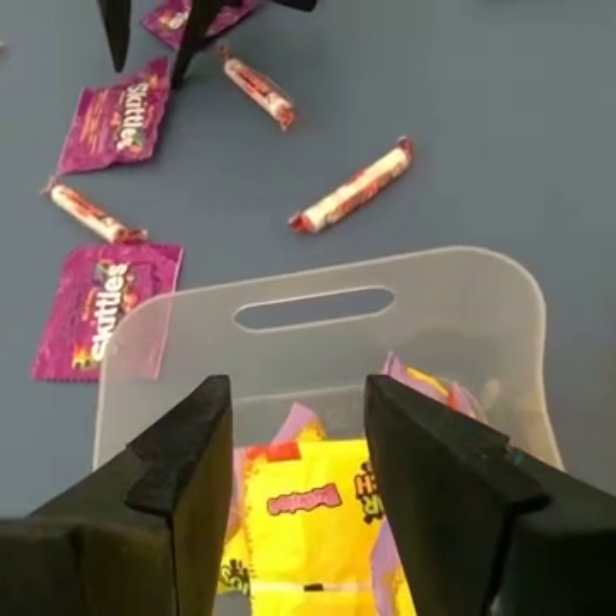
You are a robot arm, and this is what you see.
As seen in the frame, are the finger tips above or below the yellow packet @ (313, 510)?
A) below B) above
B) above
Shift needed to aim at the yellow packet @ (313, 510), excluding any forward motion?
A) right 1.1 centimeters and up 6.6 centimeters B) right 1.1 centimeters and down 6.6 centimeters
B) right 1.1 centimeters and down 6.6 centimeters
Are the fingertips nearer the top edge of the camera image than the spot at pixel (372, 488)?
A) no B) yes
B) yes
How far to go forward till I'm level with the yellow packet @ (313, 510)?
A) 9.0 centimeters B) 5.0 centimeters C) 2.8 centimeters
B) 5.0 centimeters
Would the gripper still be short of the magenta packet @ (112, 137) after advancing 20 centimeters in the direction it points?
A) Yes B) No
A) Yes
